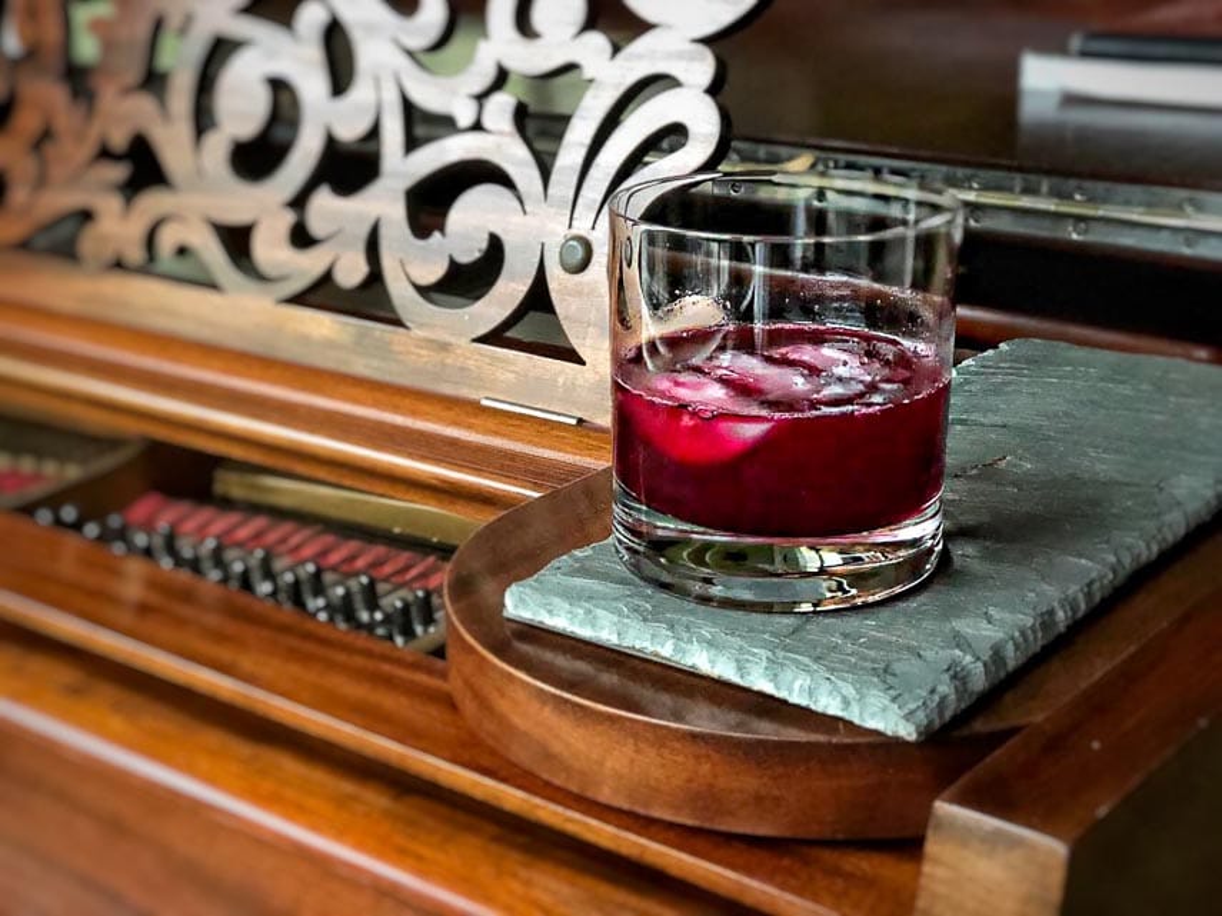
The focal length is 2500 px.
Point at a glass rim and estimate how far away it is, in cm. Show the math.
Location: (802, 179)
Edges: (608, 202), (962, 205)
Size in the image = √((962 - 608)² + (205 - 202)²) = 354 px
Actual size ≈ 8.9 cm
Depth = focal length × actual size / size in the image = 2500 × 8.9 / 354 = 62.9 cm
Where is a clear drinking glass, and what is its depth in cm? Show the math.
Location: (781, 386)
Edges: (776, 609), (785, 176)
Size in the image = √((785 - 776)² + (609 - 176)²) = 433 px
Actual size ≈ 10.2 cm
Depth = focal length × actual size / size in the image = 2500 × 10.2 / 433 = 58.9 cm
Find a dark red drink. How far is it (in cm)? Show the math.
Location: (781, 427)
Edges: (618, 425), (944, 433)
Size in the image = √((944 - 618)² + (433 - 425)²) = 326 px
Actual size ≈ 7.6 cm
Depth = focal length × actual size / size in the image = 2500 × 7.6 / 326 = 58.3 cm
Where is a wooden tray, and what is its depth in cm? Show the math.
Location: (699, 715)
Edges: (448, 652), (968, 766)
Size in the image = √((968 - 448)² + (766 - 652)²) = 532 px
Actual size ≈ 12.0 cm
Depth = focal length × actual size / size in the image = 2500 × 12.0 / 532 = 56.4 cm
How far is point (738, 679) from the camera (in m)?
0.562
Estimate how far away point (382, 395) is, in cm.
77.4
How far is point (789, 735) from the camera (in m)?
0.546
